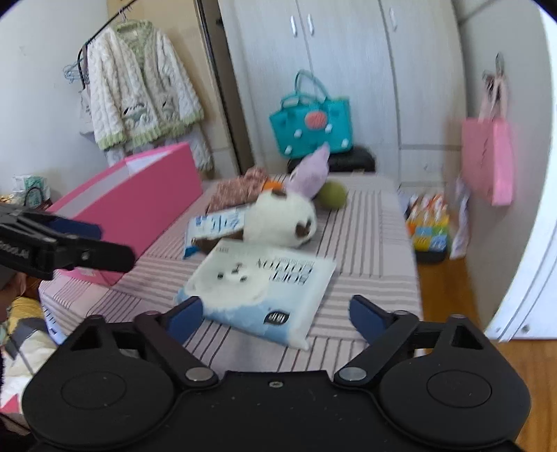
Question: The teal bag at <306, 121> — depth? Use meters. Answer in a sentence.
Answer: The teal bag at <306, 121> lies at roughly 0.901m from the camera.

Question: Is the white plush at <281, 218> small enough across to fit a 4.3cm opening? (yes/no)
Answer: no

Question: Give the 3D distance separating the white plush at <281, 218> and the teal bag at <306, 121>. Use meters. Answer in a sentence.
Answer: The Euclidean distance from the white plush at <281, 218> to the teal bag at <306, 121> measures 0.776m.

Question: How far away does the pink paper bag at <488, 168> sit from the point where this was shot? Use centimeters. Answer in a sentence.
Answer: From the lens, the pink paper bag at <488, 168> is about 60.6cm away.

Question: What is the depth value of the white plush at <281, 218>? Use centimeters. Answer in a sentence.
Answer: The white plush at <281, 218> appears at a camera distance of 26.5cm.

